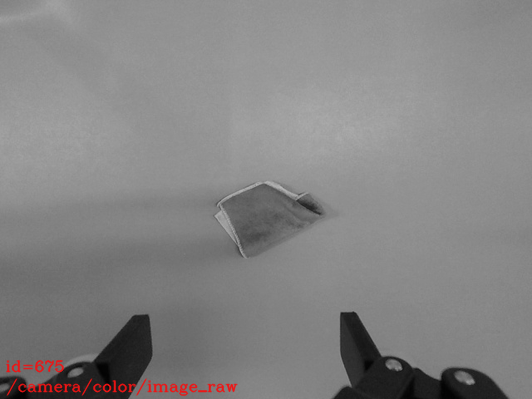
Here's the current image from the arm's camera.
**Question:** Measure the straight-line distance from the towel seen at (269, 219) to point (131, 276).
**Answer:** about 298 mm

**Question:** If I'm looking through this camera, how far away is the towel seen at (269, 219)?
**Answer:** about 605 mm

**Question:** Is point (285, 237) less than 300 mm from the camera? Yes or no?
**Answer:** no

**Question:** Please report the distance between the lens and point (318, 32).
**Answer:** about 566 mm

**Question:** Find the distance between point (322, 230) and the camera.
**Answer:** about 615 mm

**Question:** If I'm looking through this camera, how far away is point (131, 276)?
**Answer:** about 633 mm

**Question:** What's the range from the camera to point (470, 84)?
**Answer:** about 571 mm

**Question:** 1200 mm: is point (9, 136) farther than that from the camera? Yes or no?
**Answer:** no

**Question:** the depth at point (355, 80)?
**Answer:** about 575 mm

